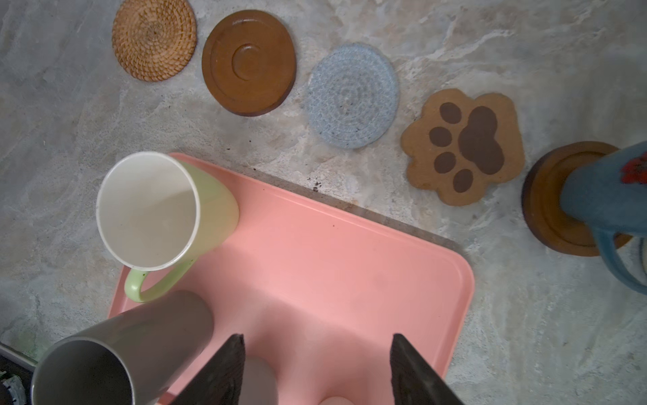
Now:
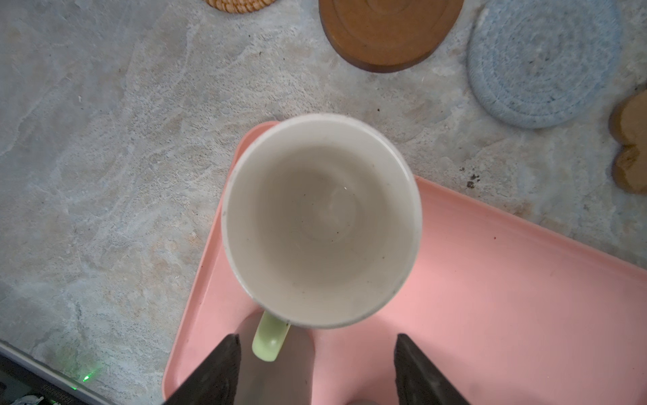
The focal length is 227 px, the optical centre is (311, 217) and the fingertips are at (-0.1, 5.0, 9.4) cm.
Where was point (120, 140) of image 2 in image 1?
[72, 171]
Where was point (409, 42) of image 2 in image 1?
[262, 96]
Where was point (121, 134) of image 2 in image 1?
[73, 166]
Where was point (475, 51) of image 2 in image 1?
[307, 100]
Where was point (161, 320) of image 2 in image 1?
[100, 304]
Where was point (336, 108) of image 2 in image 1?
[221, 141]
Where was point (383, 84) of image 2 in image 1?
[252, 124]
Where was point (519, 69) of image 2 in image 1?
[335, 110]
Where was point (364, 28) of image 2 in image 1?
[234, 89]
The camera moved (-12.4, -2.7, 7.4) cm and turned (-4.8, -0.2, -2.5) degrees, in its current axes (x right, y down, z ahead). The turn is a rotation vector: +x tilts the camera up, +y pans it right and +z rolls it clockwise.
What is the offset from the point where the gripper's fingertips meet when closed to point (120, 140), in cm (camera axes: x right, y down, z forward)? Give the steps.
Match in image 1: (72, 171)
Lens distortion: small
Corrected for the turn = (72, 171) rotated by (4.8, 0.2, 2.5) degrees = (71, 140)
Disparity in x = 71 - 120 = -49 px
Pixels from centre = 71 - 311 = -240 px
Depth = (focal length * move right - pixels from centre * move ahead) / disparity = (227 * (-12.4) - (-240) * 7.4) / (-49) = (-2814.8 - (-1776)) / (-49) = -1038.8 / (-49) = 21.2 cm
Right of the camera ≈ -17.9 cm
Down from the camera ≈ -6.8 cm
Offset = (right, down, depth) - fingertips = (-17.9, -6.8, 21.2) - (-0.1, 5.0, 9.4) = (-17.8, -11.8, 11.8) cm
Would the fingertips close on that exact spot? no
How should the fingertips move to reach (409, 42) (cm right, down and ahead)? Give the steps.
Match in image 1: (262, 96)
Lens distortion: small
Corrected for the turn = (262, 96) rotated by (4.8, 0.2, 2.5) degrees = (266, 68)
Disparity in x = 266 - 409 = -143 px
Pixels from centre = 266 - 311 = -45 px
Depth = (focal length * move right - pixels from centre * move ahead) / disparity = (227 * (-12.4) - (-45) * 7.4) / (-143) = (-2814.8 - (-333)) / (-143) = -2481.8 / (-143) = 17.4 cm
Right of the camera ≈ 7.4 cm
Down from the camera ≈ -12.6 cm
Offset = (right, down, depth) - fingertips = (7.4, -12.6, 17.4) - (-0.1, 5.0, 9.4) = (7.5, -17.6, 8.0) cm
Would the fingertips close on that exact spot? no
